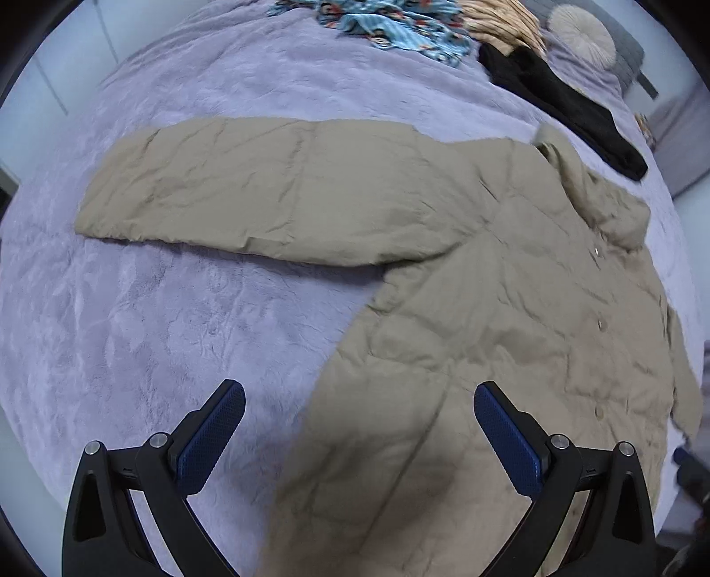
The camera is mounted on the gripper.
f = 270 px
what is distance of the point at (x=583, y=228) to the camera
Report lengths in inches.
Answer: 8.2 inches
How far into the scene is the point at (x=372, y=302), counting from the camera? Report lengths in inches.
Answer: 7.1 inches
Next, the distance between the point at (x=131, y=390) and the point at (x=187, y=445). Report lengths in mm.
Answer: 147 millimetres
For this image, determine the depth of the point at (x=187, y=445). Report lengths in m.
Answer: 0.063 metres
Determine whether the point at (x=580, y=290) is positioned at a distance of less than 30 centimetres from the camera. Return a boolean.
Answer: true
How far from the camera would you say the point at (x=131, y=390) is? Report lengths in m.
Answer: 0.146 metres
